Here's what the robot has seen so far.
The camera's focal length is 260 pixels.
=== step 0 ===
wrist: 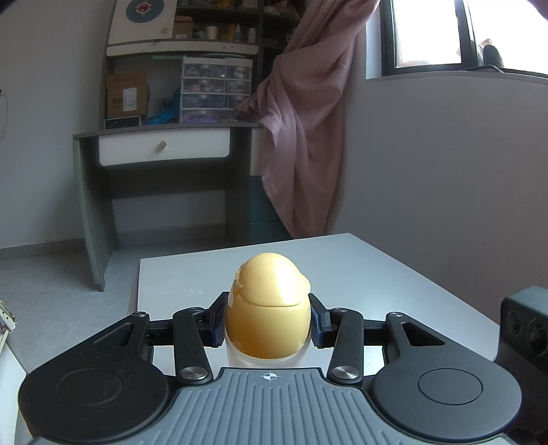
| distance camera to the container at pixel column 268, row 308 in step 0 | 3.9 inches |
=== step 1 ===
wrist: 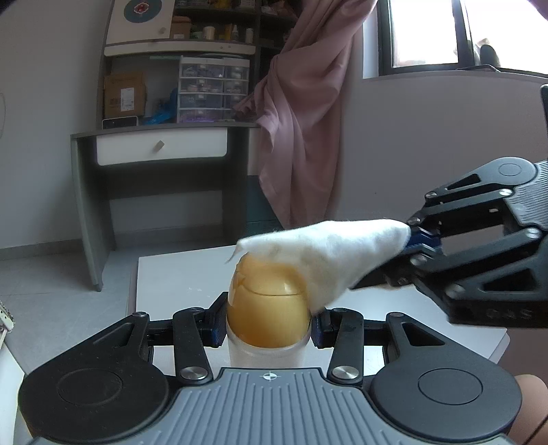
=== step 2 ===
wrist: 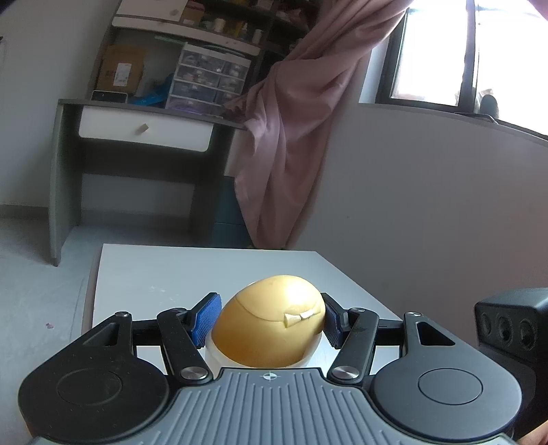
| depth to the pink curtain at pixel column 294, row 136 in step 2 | 42.4 inches |
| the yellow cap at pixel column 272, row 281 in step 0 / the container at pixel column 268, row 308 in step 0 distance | 0.4 inches |
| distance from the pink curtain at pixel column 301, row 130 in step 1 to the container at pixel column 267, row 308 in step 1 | 43.5 inches |
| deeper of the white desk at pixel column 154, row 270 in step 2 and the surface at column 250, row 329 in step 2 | The white desk at pixel column 154, row 270 in step 2 |
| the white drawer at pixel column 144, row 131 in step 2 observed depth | 33.2 inches |
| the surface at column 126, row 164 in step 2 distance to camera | 50.9 inches |
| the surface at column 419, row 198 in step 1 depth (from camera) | 30.0 inches |
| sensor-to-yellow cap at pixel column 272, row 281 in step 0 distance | 4.1 inches |
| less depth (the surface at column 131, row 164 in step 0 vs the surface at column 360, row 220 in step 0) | The surface at column 131, row 164 in step 0 |
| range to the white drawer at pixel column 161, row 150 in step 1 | 36.3 inches |
